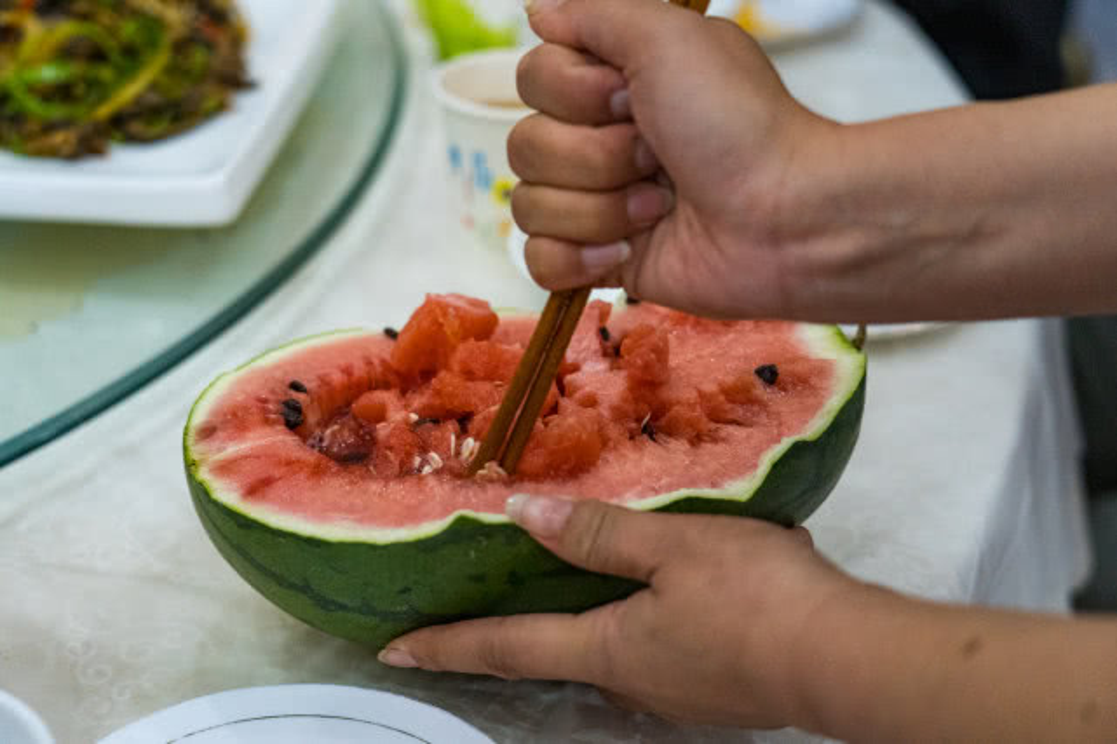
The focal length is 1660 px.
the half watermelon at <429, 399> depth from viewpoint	60.2 centimeters
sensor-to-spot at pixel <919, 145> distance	53.5 centimeters
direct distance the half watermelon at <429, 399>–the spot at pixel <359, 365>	5.0 centimeters
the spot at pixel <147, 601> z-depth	62.7 centimeters
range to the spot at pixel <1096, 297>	56.5 centimeters
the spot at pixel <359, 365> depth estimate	64.0 centimeters
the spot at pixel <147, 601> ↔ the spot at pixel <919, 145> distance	32.9 centimeters
